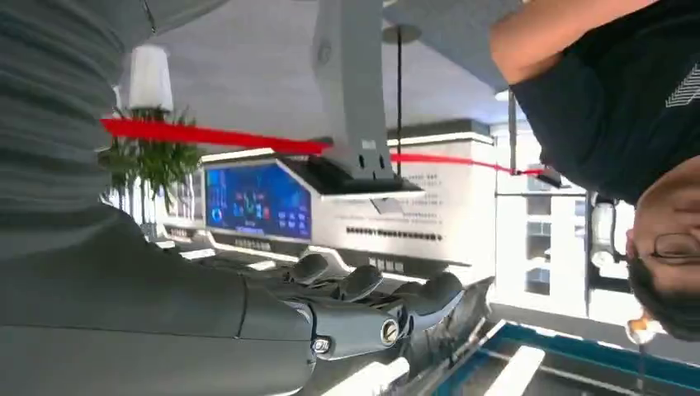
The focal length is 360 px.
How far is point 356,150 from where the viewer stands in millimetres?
1287

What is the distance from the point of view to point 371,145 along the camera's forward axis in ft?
4.37
